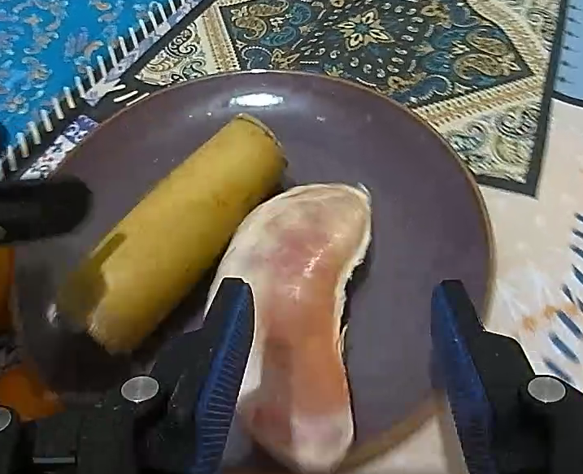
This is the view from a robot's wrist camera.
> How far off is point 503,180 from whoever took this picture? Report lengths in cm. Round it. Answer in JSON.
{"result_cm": 21}
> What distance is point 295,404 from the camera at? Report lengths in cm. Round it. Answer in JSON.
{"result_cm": 14}
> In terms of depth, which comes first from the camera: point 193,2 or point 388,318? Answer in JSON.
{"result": "point 388,318"}
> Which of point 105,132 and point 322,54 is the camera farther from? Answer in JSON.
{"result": "point 322,54"}
